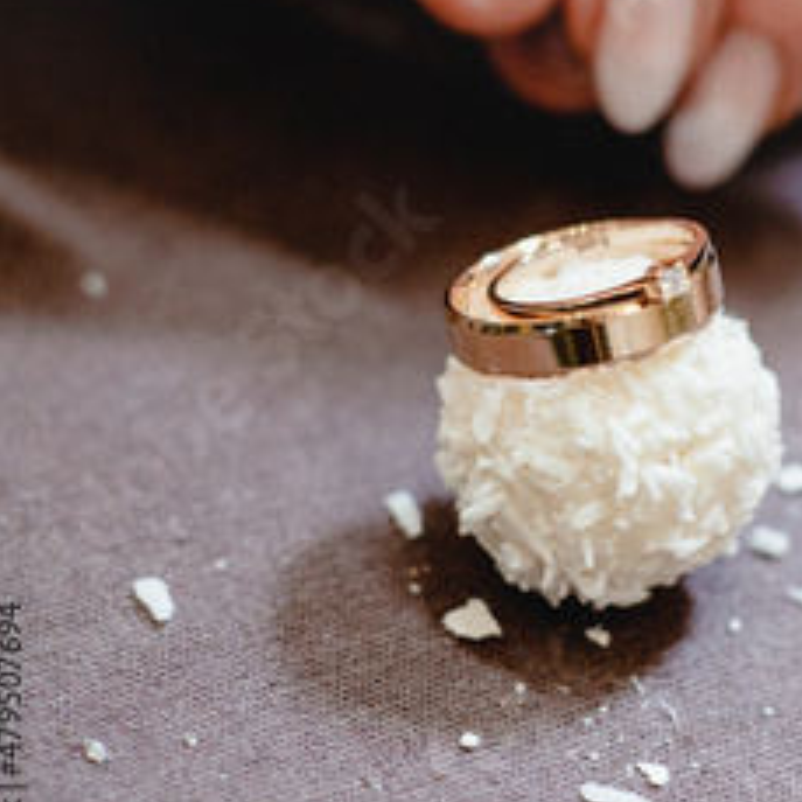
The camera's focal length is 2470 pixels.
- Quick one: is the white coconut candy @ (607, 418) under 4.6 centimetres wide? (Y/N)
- Y
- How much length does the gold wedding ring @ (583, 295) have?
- Approximately 2.1 centimetres.
